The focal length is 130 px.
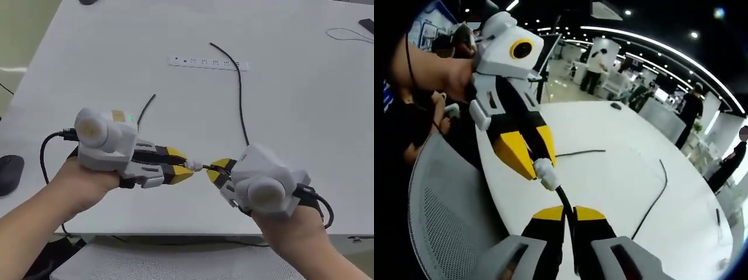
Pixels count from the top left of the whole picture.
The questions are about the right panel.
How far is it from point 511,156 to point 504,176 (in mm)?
245

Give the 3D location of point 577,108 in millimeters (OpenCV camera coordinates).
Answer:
(94, -185, 725)

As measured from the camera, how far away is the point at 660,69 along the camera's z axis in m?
3.73

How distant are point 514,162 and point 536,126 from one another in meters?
0.05

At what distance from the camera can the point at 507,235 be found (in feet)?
0.67

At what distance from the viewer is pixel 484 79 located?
11.0 cm

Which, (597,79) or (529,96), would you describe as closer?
(529,96)

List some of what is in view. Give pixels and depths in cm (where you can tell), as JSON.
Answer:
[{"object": "cable gland", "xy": [545, 173]}, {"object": "grey mesh chair", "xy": [443, 224]}, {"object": "bench", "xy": [608, 176], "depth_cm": 38.6}]

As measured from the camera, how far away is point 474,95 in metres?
0.10

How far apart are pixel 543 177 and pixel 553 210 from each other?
0.03 meters

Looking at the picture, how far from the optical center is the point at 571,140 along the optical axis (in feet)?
1.58

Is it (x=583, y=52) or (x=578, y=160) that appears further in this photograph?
(x=583, y=52)

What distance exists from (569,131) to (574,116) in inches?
5.53

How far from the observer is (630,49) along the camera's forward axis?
4135 mm

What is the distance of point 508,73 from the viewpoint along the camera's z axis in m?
0.13

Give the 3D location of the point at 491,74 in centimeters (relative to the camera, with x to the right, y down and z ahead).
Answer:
(-7.9, -7.5, 11.6)

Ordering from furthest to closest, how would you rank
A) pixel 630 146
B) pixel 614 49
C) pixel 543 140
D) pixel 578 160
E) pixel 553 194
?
pixel 614 49
pixel 630 146
pixel 578 160
pixel 553 194
pixel 543 140

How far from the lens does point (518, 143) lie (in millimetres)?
108
